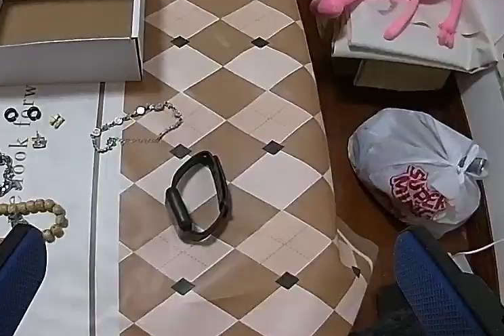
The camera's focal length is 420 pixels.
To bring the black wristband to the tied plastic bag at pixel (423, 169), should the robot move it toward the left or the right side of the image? right
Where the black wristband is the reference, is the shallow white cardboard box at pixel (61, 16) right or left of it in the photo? left
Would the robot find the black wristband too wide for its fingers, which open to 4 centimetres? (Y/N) Y
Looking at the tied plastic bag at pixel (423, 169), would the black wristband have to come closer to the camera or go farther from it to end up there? farther
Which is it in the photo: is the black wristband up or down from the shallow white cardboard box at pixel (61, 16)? down
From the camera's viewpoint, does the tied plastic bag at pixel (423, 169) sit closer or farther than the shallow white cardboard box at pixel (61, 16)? farther
